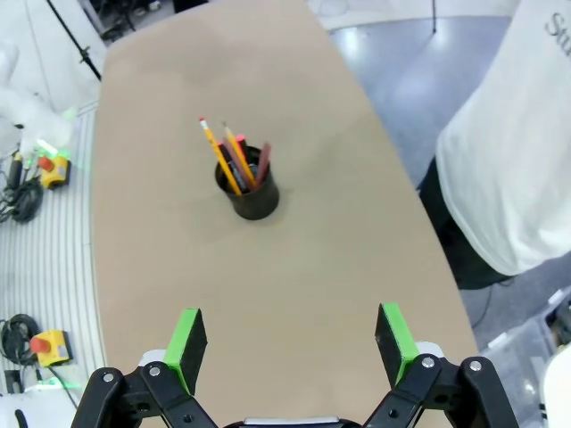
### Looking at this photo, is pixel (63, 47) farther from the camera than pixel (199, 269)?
yes

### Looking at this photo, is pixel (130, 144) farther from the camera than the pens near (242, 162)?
yes

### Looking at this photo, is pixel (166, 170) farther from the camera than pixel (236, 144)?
yes

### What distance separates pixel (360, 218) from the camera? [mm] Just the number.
515

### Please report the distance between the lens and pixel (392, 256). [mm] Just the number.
487

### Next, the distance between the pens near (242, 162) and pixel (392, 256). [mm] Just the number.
271

